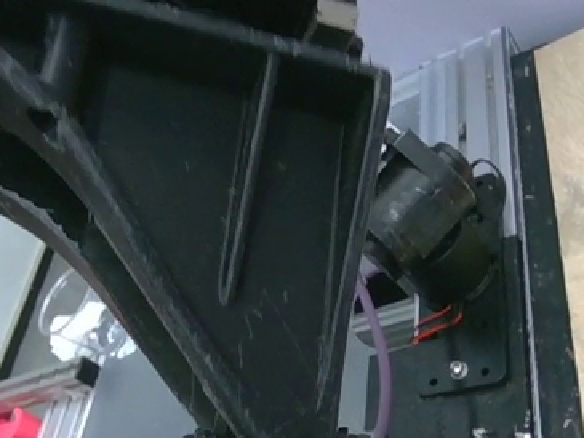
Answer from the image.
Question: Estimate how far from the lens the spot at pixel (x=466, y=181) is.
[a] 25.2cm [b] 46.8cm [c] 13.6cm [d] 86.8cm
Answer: b

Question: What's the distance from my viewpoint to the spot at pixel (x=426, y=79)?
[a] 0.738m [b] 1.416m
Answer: a

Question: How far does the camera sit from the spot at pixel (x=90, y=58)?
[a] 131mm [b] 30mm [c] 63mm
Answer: a

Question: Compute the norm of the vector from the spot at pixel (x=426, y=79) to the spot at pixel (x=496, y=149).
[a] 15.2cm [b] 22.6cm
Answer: a

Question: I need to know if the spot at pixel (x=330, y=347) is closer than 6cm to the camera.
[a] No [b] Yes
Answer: a

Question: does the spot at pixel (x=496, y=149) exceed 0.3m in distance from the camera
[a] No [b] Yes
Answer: b

